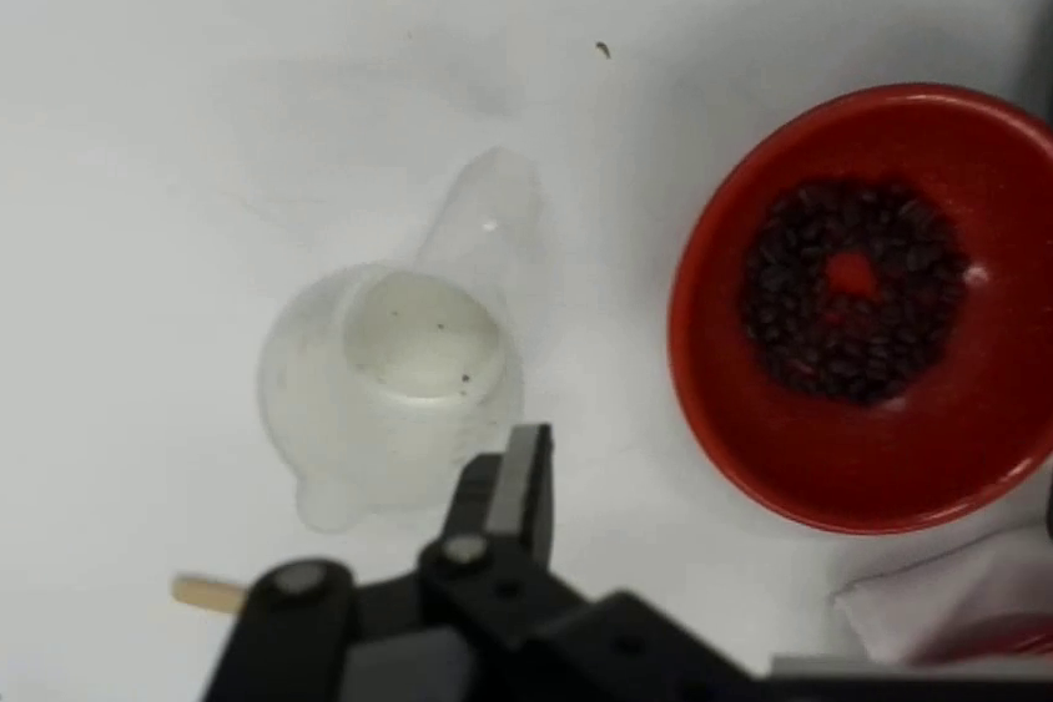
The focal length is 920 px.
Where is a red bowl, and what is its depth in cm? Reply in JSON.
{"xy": [890, 468], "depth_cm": 36.1}
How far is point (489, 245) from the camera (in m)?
0.364
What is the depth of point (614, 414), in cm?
38.5
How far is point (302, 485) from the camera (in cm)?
38.5
